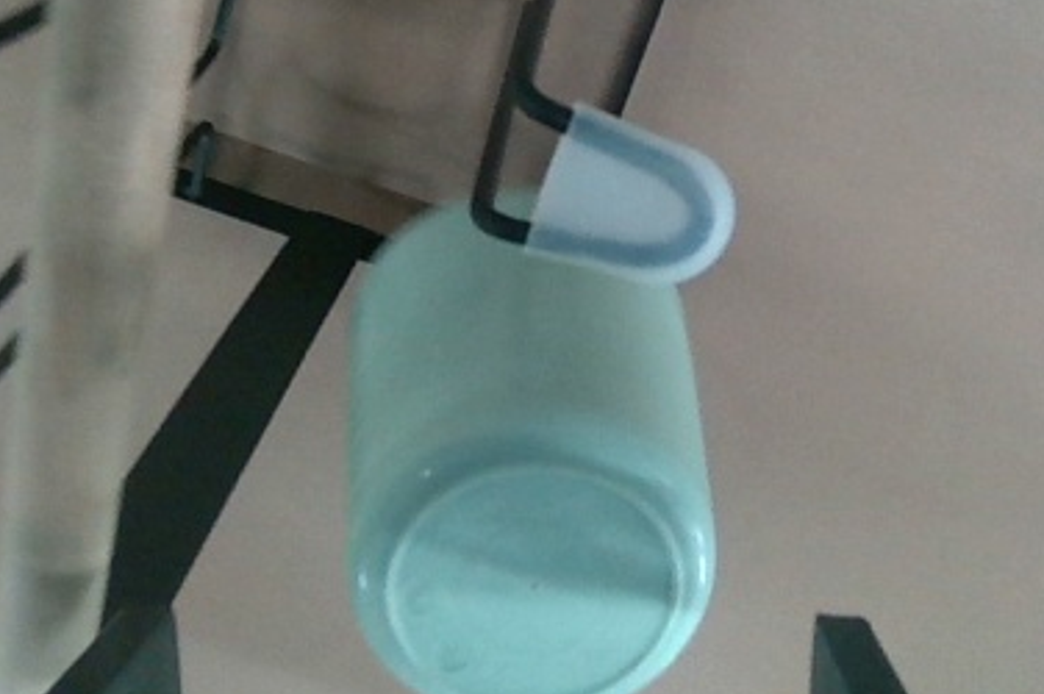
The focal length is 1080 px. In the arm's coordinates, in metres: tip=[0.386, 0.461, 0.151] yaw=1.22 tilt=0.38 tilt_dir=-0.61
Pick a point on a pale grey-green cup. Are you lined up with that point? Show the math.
Pale grey-green cup: at (531, 498)
Going straight down, the gripper lands at: (515, 602)
Error right in the picture ~ 0.003 m
Error up in the picture ~ 0.018 m
Picture right, in the arm's axes = (cos(yaw), sin(yaw)) = (cos(1.22), sin(1.22)) = (0.344, 0.939)
Picture up, in the arm's axes = (-sin(yaw), cos(yaw)) = (-0.939, 0.344)
Move = error right * picture right + error up * picture up = 0.003 * (0.344, 0.939) + 0.018 * (-0.939, 0.344) = (-0.016, 0.009) m
New position = tip + move = (0.386, 0.461) + (-0.016, 0.009) = (0.370, 0.470) m
Length of the move = sqrt((-0.016)**2 + 0.009**2) = 0.018 m
Lined up (within 0.02 m)? 0.018 < 0.02, so yes
